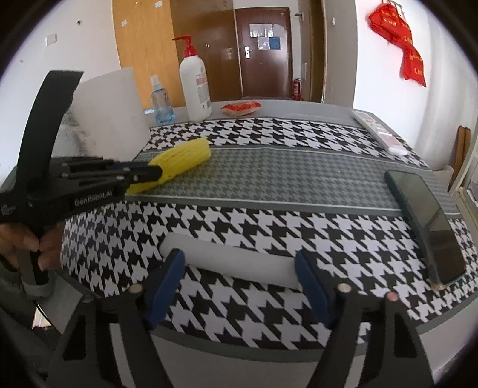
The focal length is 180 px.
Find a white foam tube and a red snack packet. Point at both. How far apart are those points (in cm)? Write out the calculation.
White foam tube: pixel (239, 263), depth ≈ 11.9 cm
Red snack packet: pixel (236, 109), depth ≈ 33.7 cm
Difference in the image plane ≈ 23.0 cm
Depth difference = 33.7 - 11.9 = 21.8 cm
Total distance = √(difference in the image plane² + depth difference²) = √(23.0² + 21.8²) = 31.7 cm
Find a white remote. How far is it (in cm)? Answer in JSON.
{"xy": [387, 140], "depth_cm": 22.5}
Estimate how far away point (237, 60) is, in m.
2.672
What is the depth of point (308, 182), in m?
0.188
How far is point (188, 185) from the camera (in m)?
0.202
